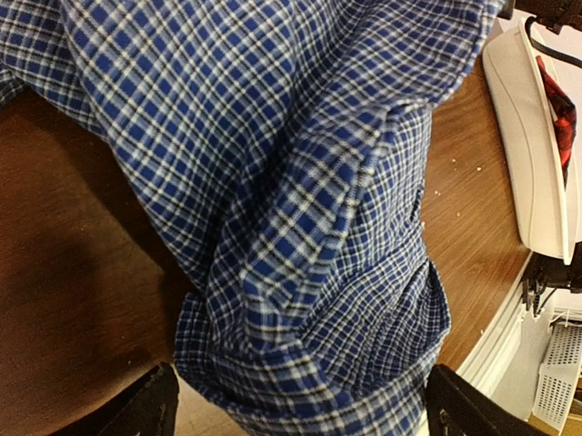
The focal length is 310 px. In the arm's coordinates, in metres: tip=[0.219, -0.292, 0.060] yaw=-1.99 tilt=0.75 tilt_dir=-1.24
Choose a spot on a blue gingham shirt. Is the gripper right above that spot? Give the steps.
Blue gingham shirt: pixel (264, 124)
Spot straight below the gripper: (301, 385)
Error right in the image: about -0.009 m
Error up in the image: about 0.089 m
Image right, in the arm's axes = (cos(yaw), sin(yaw)) = (cos(-1.99), sin(-1.99)) = (-0.407, -0.913)
Image up, in the arm's axes = (-sin(yaw), cos(yaw)) = (0.913, -0.407)
Move = error right * image right + error up * image up = -0.009 * (-0.407, -0.913) + 0.089 * (0.913, -0.407) = (0.085, -0.028) m
Goal = tip + move = (0.219, -0.292) + (0.085, -0.028) = (0.304, -0.320) m
Distance to move = sqrt(0.085^2 + (-0.028)^2) = 0.089 m
Lined up (within 0.02 m)? 0.089 >= 0.02, so no
